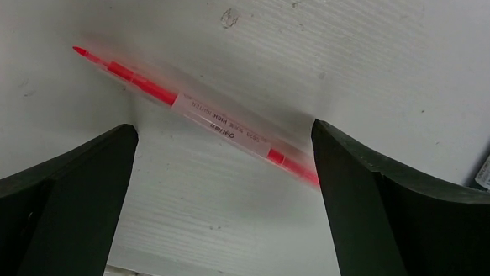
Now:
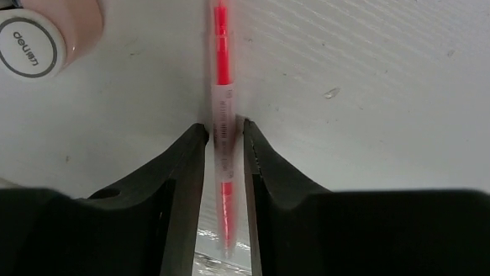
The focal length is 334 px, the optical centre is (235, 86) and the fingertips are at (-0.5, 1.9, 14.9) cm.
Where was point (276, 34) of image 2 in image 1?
[156, 69]
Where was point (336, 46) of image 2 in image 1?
[214, 76]
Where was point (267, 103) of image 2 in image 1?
[161, 131]
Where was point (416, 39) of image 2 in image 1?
[287, 63]
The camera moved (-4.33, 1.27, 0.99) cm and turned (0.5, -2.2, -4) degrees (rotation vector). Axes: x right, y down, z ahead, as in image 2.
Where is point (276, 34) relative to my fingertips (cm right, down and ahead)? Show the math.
Match in image 1: (156, 69)
Lens distortion: small
Corrected for the turn = (156, 69) rotated by (-0.5, 2.2, 4) degrees = (171, 67)
Parallax in x = 171 − 276 = -105 px
Pixels from centre = 171 − 235 = -64 px
Depth = (focal length × move right − pixels from centre × move ahead) ÷ parallax = (334 × (-4.33) − (-64) × 0.99) ÷ (-105) = (-1446.22 − (-63.36)) ÷ (-105) = -1382.86 ÷ (-105) = 13.2 cm
Right of the camera = (x − centre x) × depth ÷ focal length = (276 − 235) × 13.2 ÷ 334 = 1.6 cm
Down from the camera = (y − centre y) × depth ÷ focal length = (34 − 86) × 13.2 ÷ 334 = -2.1 cm
Offset = (right, down, depth) − fingertips = (1.6, -2.1, 13.2) − (-0.5, 1.9, 14.9) = (2.1, -4.0, -1.7) cm
Is that point where the fingertips would close? no
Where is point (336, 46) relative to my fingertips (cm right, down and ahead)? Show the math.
Match in image 1: (214, 76)
Lens distortion: small
Corrected for the turn = (214, 76) rotated by (-0.5, 2.2, 4) degrees = (227, 78)
Parallax in x = 227 − 336 = -109 px
Pixels from centre = 227 − 235 = -8 px
Depth = (focal length × move right − pixels from centre × move ahead) ÷ parallax = (334 × (-4.33) − (-8) × 0.99) ÷ (-109) = (-1446.22 − (-7.92)) ÷ (-109) = -1438.3 ÷ (-109) = 13.2 cm
Right of the camera = (x − centre x) × depth ÷ focal length = (336 − 235) × 13.2 ÷ 334 = 4.0 cm
Down from the camera = (y − centre y) × depth ÷ focal length = (46 − 86) × 13.2 ÷ 334 = -1.6 cm
Offset = (right, down, depth) − fingertips = (4.0, -1.6, 13.2) − (-0.5, 1.9, 14.9) = (4.5, -3.5, -1.7) cm
Is that point where the fingertips would close? no
